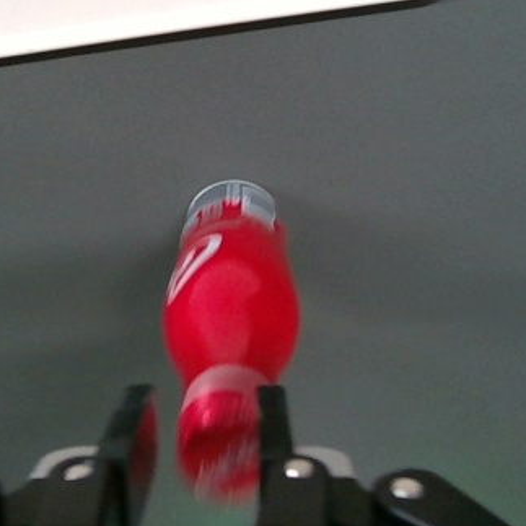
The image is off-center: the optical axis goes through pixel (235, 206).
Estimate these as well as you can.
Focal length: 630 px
Question: Give the coordinates of the bottle relative to where the fingertips meet when the gripper is closed, in cm, camera axes x right, y down, z forward.
Answer: (0.8, -1.8, 5.7)

